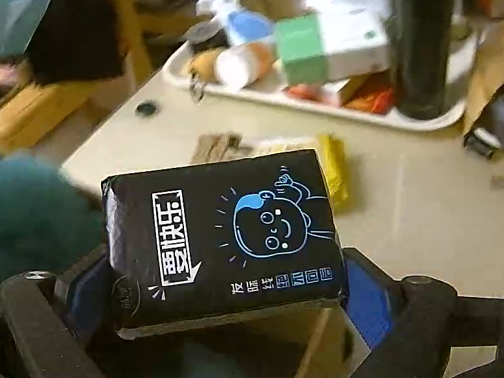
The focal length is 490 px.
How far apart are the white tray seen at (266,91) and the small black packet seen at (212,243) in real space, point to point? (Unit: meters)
The distance is about 0.550 m.
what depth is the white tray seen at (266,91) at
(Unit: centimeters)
Looks like 65.9 cm.
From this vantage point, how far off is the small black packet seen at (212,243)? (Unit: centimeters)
The small black packet seen at (212,243) sits about 12.0 cm away.
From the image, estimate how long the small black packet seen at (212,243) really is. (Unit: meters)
It's 0.059 m long.
